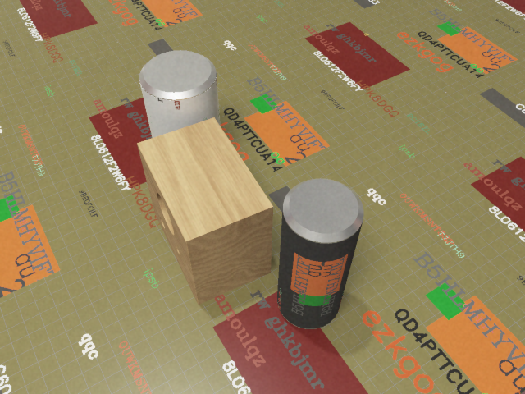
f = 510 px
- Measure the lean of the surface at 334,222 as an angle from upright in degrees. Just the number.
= 90
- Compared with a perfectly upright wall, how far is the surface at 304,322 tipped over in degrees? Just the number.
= 0
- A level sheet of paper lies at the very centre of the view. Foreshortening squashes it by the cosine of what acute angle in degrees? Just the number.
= 39
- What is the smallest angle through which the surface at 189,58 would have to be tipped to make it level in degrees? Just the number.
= 0
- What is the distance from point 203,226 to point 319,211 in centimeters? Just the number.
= 8.9
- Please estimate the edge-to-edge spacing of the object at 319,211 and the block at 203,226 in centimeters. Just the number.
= 1.6
